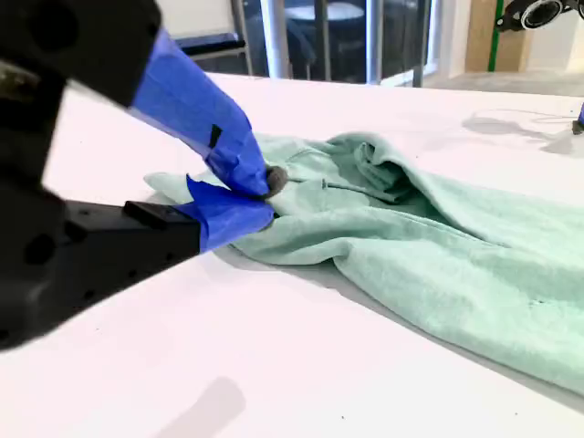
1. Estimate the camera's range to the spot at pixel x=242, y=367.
12.6 centimetres
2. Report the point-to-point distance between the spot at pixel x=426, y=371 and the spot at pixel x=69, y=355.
13.1 centimetres
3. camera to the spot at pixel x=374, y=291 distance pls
14.8 centimetres
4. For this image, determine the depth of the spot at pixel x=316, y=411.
11.0 centimetres
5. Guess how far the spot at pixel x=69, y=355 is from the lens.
13.6 centimetres
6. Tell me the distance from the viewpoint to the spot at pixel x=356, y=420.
10.6 centimetres
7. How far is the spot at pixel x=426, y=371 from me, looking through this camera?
11.8 centimetres
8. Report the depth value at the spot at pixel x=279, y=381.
12.0 centimetres
